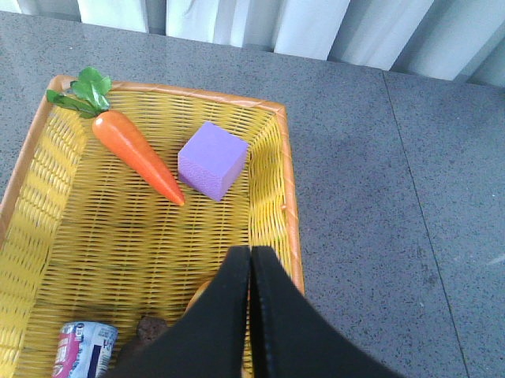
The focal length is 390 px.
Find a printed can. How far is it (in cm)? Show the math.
Pixel: (87, 342)
Opposite edges: (58, 346), (110, 356)
Size in the image = sqrt((110 - 58)**2 + (356 - 346)**2) = 53 px
True size ~ 4.4 cm
Depth = focal length * true size / size in the image = 390 * 4.4 / 53 = 32.4 cm
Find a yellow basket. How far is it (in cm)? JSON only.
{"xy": [97, 250], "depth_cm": 41.8}
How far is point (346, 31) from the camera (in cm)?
64.6
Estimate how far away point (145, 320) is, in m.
0.362
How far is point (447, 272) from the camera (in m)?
0.502
